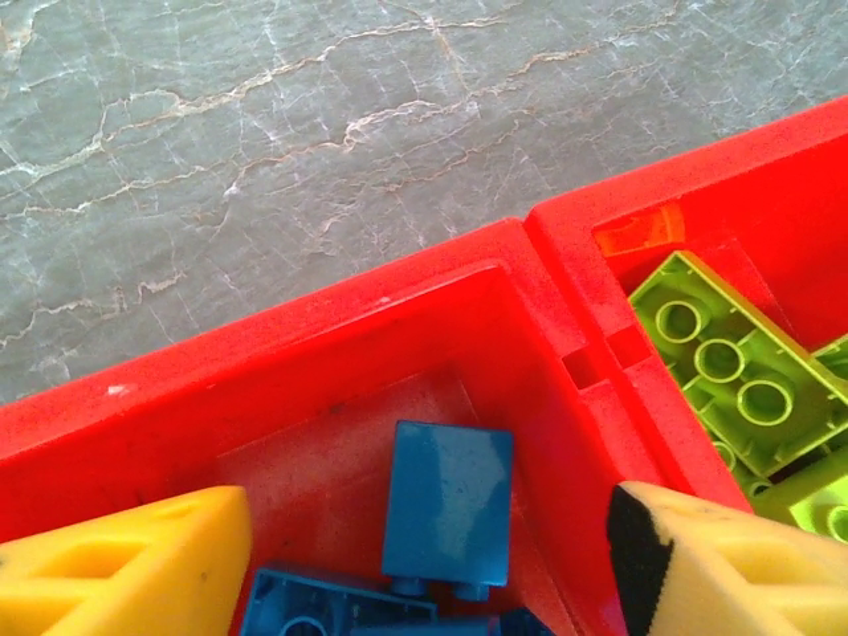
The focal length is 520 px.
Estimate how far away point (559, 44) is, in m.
0.22
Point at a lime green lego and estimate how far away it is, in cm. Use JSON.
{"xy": [761, 394], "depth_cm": 14.2}
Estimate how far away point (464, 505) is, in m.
0.13
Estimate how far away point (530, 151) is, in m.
0.21
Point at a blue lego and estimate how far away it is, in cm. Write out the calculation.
Pixel: (452, 471)
Opposite edges: (443, 579), (456, 426)
Apparent size = √((456 - 443)² + (579 - 426)²) = 154 px
Actual size ≈ 3.7 cm
Distance = focal length × actual size / apparent size = 520 × 3.7 / 154 = 12.5 cm
